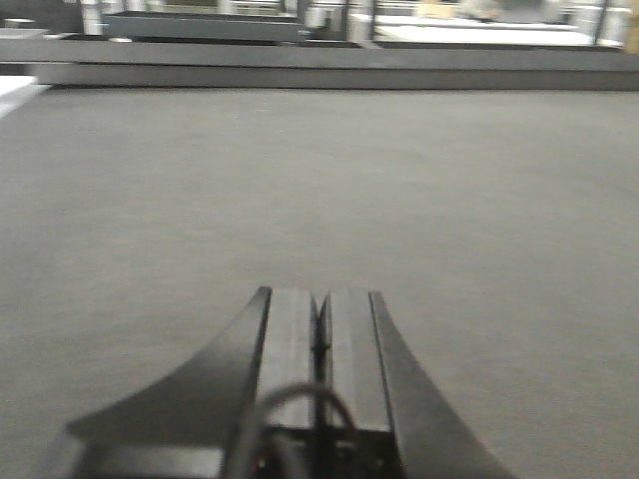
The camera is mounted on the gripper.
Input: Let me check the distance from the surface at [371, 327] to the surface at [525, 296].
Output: 31.3cm
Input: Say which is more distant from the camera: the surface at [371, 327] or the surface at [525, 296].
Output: I'd go with the surface at [525, 296].
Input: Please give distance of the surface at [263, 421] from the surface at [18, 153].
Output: Around 67.1cm.
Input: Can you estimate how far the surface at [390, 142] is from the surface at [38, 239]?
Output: Just about 47.8cm.
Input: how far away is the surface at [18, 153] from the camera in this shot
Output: The surface at [18, 153] sits about 62.5cm away.
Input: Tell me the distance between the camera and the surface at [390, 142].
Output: Roughly 72.2cm from the viewpoint.
